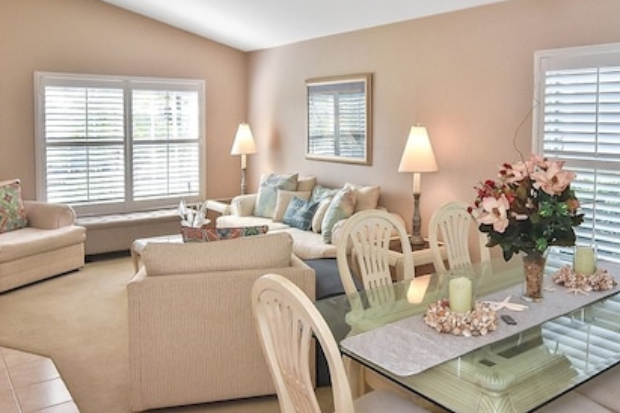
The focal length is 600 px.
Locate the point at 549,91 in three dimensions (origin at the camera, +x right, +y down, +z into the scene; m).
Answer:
(1.67, -0.80, 4.13)

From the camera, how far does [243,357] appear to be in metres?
3.29

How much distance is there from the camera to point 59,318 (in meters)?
4.87

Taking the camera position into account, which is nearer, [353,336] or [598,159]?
[353,336]

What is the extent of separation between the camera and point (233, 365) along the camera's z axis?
329cm

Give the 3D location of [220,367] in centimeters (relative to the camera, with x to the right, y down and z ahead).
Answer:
(-48, 87, 327)

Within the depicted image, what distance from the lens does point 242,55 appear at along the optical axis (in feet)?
27.0

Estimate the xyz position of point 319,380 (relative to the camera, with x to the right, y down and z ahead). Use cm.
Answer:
(5, 102, 348)

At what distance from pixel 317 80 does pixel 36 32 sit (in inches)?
117

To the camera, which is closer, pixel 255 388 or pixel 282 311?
pixel 282 311

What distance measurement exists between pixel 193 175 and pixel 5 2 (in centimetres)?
268

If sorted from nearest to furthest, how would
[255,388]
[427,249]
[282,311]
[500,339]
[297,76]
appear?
[282,311]
[500,339]
[255,388]
[427,249]
[297,76]

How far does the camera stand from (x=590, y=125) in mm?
3875

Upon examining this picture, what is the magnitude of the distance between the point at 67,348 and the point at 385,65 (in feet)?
11.9

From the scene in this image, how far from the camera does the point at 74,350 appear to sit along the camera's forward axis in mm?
4183

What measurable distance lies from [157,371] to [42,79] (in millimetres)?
4686

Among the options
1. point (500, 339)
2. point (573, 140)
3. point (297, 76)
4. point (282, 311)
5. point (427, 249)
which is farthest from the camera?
point (297, 76)

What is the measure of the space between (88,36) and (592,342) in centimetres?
654

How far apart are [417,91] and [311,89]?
1.78 m

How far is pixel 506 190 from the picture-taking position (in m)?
2.38

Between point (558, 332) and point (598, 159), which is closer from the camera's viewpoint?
point (558, 332)

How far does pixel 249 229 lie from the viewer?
12.3ft

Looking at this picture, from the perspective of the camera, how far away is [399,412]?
2060 mm
